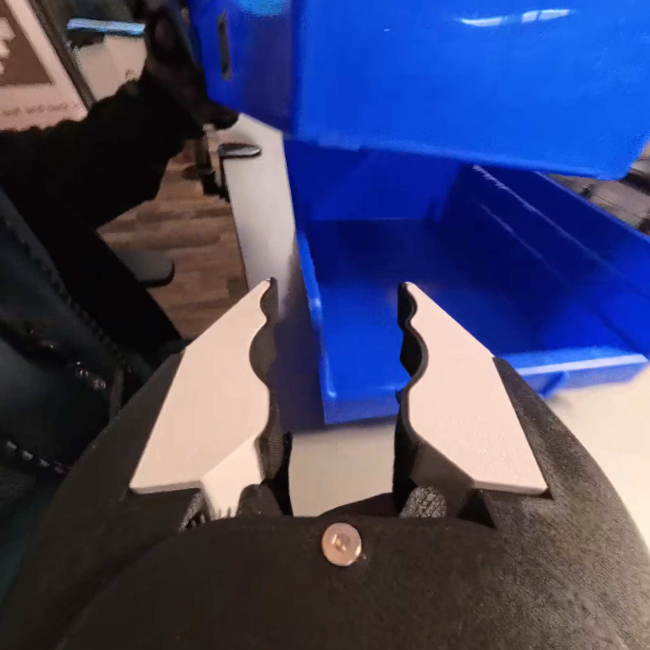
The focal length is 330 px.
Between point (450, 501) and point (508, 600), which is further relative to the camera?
point (450, 501)

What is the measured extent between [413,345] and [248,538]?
0.07 m

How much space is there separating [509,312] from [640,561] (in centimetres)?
26.3

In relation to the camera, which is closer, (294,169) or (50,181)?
(294,169)

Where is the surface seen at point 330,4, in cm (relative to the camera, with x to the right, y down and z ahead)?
(0.2, -10.2, 10.3)

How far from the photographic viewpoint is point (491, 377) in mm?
85

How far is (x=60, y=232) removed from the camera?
32.2cm

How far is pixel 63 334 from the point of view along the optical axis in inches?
10.35

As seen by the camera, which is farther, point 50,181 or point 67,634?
point 50,181

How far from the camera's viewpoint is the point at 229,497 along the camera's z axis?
0.07 m

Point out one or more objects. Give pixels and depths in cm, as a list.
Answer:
- pale table [631,456]: 19.8 cm

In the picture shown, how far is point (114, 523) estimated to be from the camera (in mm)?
59

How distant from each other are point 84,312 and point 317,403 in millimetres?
233

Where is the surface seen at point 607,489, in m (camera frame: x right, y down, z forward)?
(0.054, 0.031, 0.061)

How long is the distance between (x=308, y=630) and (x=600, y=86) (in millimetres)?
206

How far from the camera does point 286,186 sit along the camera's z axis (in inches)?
18.53

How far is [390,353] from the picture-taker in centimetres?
24.5

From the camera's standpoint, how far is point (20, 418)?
0.22 metres
